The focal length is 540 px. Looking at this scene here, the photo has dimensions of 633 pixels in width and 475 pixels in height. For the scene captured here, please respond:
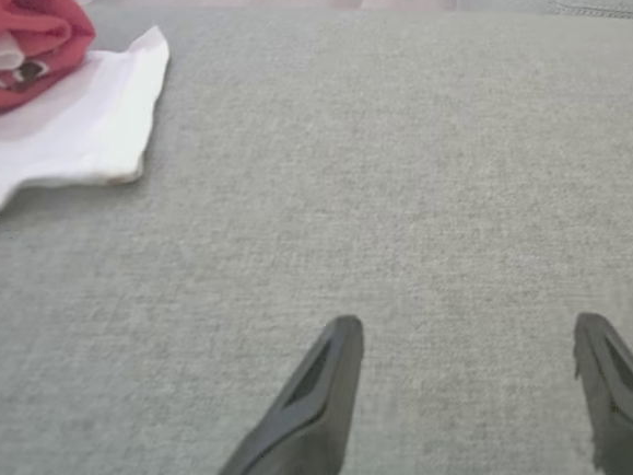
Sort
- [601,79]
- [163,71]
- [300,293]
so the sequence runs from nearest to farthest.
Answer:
[300,293] → [601,79] → [163,71]

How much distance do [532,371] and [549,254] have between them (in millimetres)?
43

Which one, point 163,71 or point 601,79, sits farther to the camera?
point 163,71

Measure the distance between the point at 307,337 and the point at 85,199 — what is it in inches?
3.91

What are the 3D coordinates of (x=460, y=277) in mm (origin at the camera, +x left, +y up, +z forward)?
(-41, -11, 152)

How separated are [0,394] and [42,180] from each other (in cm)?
7.6

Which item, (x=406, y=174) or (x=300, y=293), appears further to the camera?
(x=406, y=174)

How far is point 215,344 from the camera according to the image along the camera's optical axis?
0.486ft

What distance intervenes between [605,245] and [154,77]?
0.210 m

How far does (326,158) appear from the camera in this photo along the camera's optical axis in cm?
20.5

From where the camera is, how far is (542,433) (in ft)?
0.373

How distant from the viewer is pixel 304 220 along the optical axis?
180mm

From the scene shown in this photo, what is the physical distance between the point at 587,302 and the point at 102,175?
6.25 inches

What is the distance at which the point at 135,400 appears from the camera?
0.460 feet

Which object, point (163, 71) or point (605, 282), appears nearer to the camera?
point (605, 282)

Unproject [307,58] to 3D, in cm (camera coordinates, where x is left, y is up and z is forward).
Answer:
(0.3, 8.8, 28.3)

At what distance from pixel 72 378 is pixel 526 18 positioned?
0.310 meters

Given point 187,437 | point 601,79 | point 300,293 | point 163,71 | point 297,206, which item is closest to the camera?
point 187,437

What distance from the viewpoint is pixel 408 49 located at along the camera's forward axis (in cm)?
28.3

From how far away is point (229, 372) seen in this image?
0.464 ft

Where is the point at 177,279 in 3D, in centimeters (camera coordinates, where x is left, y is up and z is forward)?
(3.8, -1.3, 16.8)

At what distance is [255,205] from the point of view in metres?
0.189

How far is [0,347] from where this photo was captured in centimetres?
15.9
